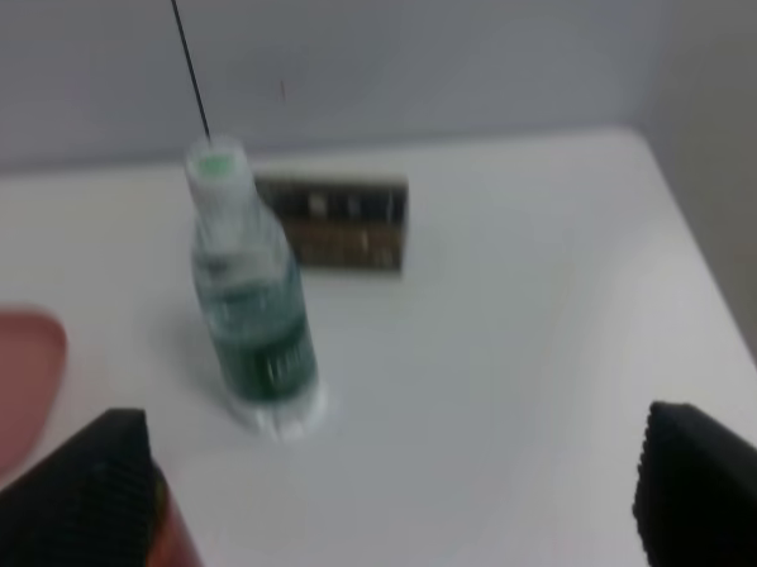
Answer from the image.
For the fingertips to meet the red can at column 175, row 535, what sideways, vertical and forward/back shift is required?
(A) right: 10.6 centimetres, down: 18.8 centimetres, forward: 19.7 centimetres (B) left: 10.6 centimetres, down: 18.8 centimetres, forward: 19.7 centimetres (C) left: 10.6 centimetres, up: 18.8 centimetres, forward: 19.7 centimetres (D) right: 10.6 centimetres, up: 18.8 centimetres, forward: 19.7 centimetres
(B) left: 10.6 centimetres, down: 18.8 centimetres, forward: 19.7 centimetres
